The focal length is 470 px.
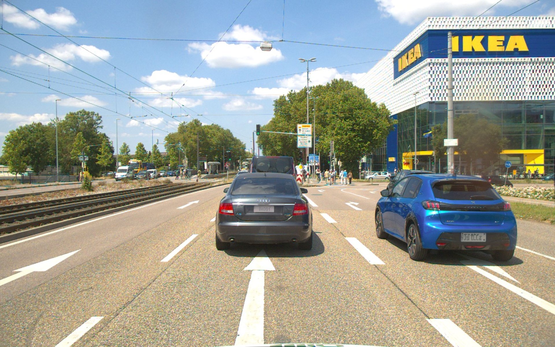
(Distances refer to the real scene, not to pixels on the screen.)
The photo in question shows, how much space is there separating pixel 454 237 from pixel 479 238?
0.37 meters

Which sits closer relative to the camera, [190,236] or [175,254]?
[175,254]

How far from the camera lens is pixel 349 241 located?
1006 cm

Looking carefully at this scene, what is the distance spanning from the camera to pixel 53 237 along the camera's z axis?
10393 millimetres

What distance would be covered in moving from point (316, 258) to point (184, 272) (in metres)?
2.39

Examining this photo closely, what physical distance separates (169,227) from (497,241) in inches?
326

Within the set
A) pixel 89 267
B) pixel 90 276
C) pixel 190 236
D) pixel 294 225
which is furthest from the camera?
pixel 190 236

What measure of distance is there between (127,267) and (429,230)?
15.8 ft

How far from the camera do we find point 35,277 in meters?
6.57

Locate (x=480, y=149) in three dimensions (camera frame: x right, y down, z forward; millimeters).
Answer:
(33903, -3423, 79778)

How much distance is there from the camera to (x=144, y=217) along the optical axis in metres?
14.7

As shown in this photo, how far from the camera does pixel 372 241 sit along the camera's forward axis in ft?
32.9

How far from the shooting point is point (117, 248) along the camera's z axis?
903 cm

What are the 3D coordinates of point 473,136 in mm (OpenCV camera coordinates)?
(32463, -5493, 79042)

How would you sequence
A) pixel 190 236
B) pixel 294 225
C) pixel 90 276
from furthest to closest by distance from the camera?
pixel 190 236 > pixel 294 225 > pixel 90 276

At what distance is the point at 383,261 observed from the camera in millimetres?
7817

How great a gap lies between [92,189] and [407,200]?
31.3m

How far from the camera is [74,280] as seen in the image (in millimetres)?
6449

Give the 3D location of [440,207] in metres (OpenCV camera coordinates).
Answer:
(2.49, 0.55, 7.33)

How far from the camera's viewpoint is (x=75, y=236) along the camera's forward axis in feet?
34.4

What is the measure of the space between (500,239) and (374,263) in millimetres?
1950

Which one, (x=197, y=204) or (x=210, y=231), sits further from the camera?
(x=197, y=204)

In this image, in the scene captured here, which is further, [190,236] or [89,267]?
[190,236]
